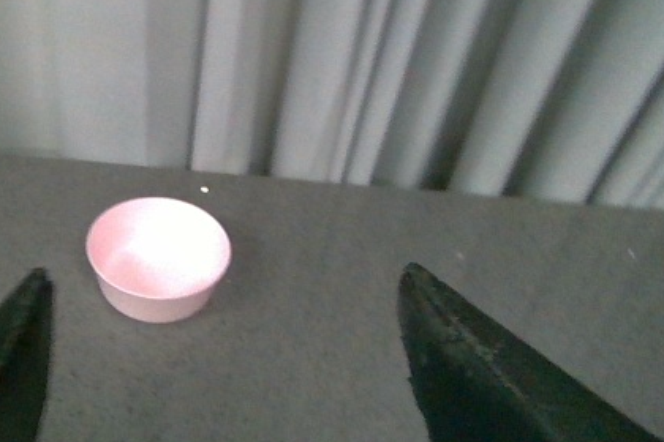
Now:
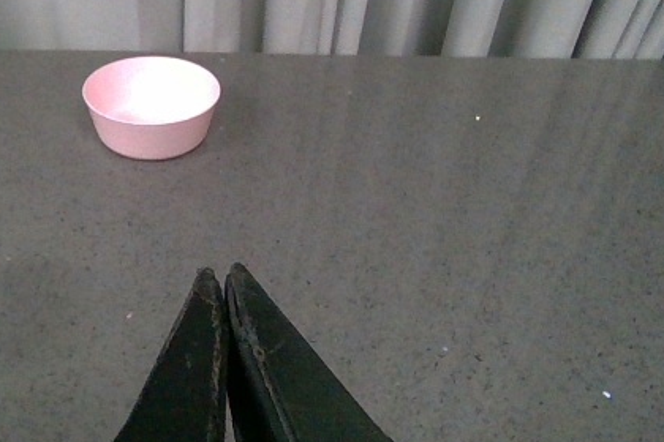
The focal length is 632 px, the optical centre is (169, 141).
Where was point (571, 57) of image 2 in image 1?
[587, 202]
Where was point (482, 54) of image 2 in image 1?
[497, 193]
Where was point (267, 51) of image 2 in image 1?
[277, 174]
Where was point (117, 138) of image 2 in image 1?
[120, 301]
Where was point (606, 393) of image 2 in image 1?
out of view
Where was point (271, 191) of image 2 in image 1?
[277, 372]
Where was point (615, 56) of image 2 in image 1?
[631, 202]
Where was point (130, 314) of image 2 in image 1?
out of view
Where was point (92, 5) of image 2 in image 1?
[99, 117]
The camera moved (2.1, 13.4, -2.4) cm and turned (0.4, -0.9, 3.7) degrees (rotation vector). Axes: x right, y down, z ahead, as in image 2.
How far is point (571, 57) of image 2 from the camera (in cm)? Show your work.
Match in image 1: (587, 202)
Lens distortion: small
Corrected for the turn = (587, 202) rotated by (-0.4, 0.9, -3.7) degrees = (605, 179)
Parallax in y = 179 - 57 = 122 px
Pixels from centre = 179 - 141 = 38 px
Depth = (focal length · move down - pixels from centre · move ahead) / parallax = (632 · 13.4 - 38 · (-2.4)) / 122 = (8468.8 - (-91.2)) / 122 = 8560 / 122 = 70.2 cm
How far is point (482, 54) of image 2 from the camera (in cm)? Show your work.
Match in image 1: (497, 193)
Lens distortion: small
Corrected for the turn = (497, 193) rotated by (-0.4, 0.9, -3.7) degrees = (513, 176)
Parallax in y = 176 - 54 = 122 px
Pixels from centre = 176 - 141 = 35 px
Depth = (focal length · move down - pixels from centre · move ahead) / parallax = (632 · 13.4 - 35 · (-2.4)) / 122 = (8468.8 - (-84)) / 122 = 8552.8 / 122 = 70.1 cm
